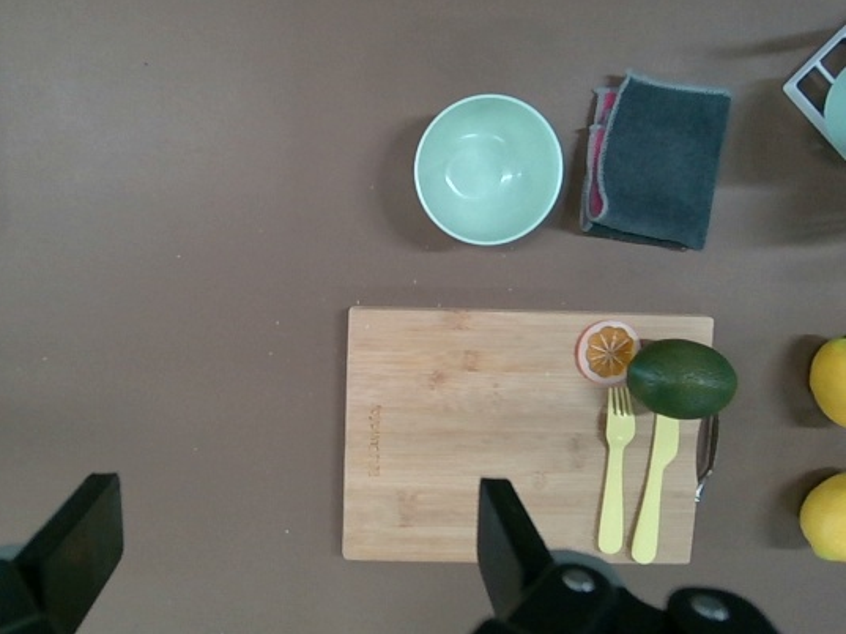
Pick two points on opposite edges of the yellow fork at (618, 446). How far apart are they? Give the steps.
Physical size ~ 15.9 cm
Endpoints: (611, 553), (623, 386)
Size in pixels = sqrt((623 - 611)**2 + (553 - 386)**2) = 167 px
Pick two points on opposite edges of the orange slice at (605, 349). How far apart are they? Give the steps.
Physical size ~ 5.6 cm
Endpoints: (592, 378), (619, 321)
Size in pixels = sqrt((619 - 592)**2 + (378 - 321)**2) = 63 px
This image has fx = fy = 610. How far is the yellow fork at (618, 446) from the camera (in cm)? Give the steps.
Distance from the camera = focal length * physical size / size in pixels = 610 * 15.9 / 167 = 58.1 cm
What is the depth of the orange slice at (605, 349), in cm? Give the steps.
Distance from the camera = focal length * physical size / size in pixels = 610 * 5.6 / 63 = 54.2 cm
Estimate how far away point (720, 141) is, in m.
0.526
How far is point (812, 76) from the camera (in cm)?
52.7
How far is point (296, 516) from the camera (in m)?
0.576
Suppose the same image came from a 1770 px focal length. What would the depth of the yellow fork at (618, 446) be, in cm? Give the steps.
Distance from the camera = focal length * physical size / size in pixels = 1770 * 15.9 / 167 = 168.5 cm
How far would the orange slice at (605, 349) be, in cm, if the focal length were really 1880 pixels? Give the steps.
Distance from the camera = focal length * physical size / size in pixels = 1880 * 5.6 / 63 = 167.1 cm
